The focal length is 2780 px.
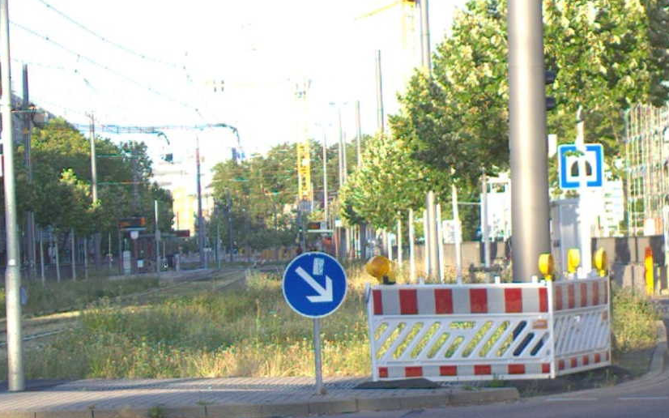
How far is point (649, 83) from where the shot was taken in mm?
32402

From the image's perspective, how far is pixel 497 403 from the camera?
1010 inches

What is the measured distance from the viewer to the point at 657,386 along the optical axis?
91.6 ft

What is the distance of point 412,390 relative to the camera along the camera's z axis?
25720mm

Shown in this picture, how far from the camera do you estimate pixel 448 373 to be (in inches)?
1064

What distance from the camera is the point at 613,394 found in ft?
89.3

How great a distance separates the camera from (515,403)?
25.7m

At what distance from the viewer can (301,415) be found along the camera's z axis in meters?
24.4

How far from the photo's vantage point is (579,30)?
3220cm
